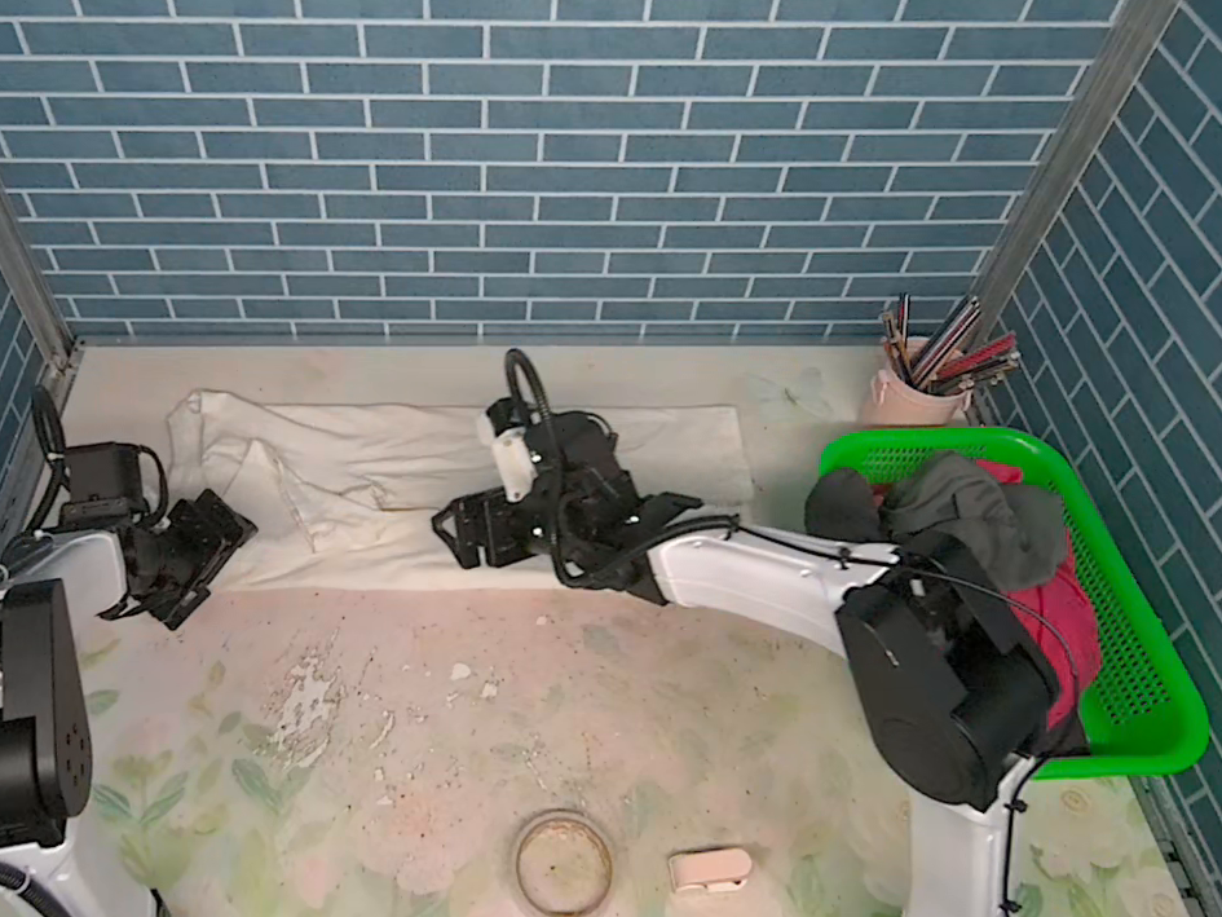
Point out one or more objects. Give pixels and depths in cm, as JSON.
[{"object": "pink pencil cup", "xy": [889, 401], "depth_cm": 106.5}, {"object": "pink eraser block", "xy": [692, 869], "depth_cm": 79.9}, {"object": "coloured pencils bundle", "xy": [948, 353], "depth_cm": 107.1}]
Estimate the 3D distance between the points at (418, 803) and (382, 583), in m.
0.231
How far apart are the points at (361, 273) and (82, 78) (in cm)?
37.5
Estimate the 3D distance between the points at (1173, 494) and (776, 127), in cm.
52.9
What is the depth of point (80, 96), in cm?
100.1
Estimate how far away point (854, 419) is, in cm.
116.7
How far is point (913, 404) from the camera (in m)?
1.057
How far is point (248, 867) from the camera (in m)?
0.828
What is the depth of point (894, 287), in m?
1.208
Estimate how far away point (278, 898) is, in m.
0.814
